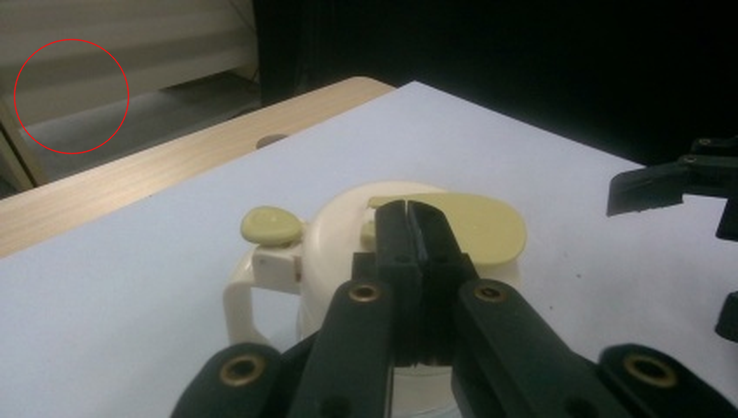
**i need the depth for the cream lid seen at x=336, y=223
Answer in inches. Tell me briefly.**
5.3 inches.

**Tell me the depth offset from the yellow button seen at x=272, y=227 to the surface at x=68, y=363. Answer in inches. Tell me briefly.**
The gap is 2.5 inches.

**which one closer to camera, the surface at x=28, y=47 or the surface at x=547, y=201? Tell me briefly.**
Looks like the surface at x=547, y=201.

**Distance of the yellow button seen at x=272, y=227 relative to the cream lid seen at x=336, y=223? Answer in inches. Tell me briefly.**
It comes to 0.9 inches.

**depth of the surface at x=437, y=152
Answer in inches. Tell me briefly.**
About 16.2 inches.

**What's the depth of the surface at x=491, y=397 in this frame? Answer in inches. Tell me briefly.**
Its depth is about 2.5 inches.

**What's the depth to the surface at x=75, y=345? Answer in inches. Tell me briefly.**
Approximately 8.2 inches.

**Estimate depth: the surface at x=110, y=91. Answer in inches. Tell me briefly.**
It's roughly 50.1 inches from the lens.

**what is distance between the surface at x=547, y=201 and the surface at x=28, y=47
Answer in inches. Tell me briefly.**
Estimated: 55.0 inches.

